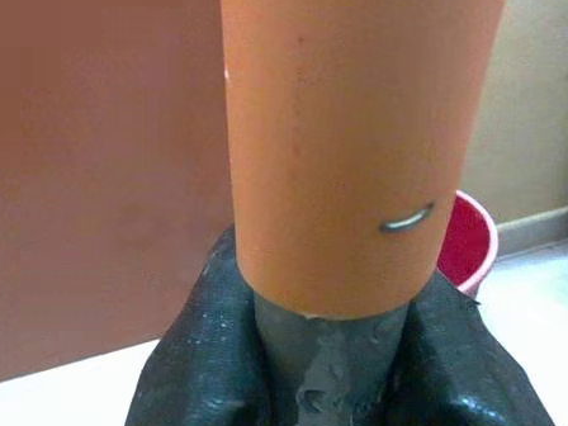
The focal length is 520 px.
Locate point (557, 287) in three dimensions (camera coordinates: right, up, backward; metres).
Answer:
(0.511, -0.139, -0.970)

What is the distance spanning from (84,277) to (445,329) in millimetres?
904

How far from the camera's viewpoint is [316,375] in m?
0.066

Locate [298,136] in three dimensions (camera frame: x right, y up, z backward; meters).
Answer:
(0.002, 0.008, -0.055)

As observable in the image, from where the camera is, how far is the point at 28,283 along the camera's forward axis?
87.1cm

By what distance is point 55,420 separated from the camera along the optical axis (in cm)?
93.2

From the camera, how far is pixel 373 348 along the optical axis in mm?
64

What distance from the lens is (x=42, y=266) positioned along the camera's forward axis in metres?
0.856

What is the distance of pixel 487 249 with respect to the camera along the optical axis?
73.2 cm

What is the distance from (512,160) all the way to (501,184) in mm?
52

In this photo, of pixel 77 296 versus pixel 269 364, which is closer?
pixel 269 364

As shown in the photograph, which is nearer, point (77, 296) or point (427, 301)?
point (427, 301)

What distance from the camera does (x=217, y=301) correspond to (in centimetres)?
6.8

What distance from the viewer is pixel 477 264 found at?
75.8 cm

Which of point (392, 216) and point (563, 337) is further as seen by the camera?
point (563, 337)

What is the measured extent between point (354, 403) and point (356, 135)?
3.8 cm

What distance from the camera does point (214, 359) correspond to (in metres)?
0.061

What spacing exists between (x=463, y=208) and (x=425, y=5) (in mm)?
795

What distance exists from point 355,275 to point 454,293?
0.022 meters

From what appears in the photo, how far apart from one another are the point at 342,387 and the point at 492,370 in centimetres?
1.9

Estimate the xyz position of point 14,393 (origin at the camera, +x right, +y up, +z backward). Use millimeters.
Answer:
(-533, -358, -990)
